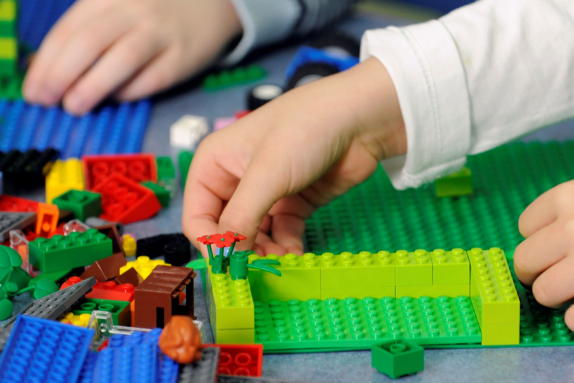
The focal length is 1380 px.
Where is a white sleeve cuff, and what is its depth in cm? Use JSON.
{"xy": [425, 99], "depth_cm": 64.4}
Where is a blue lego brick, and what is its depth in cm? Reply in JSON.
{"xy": [37, 372], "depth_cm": 50.0}
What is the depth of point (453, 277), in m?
0.57
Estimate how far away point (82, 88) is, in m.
0.76
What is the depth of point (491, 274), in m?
0.57
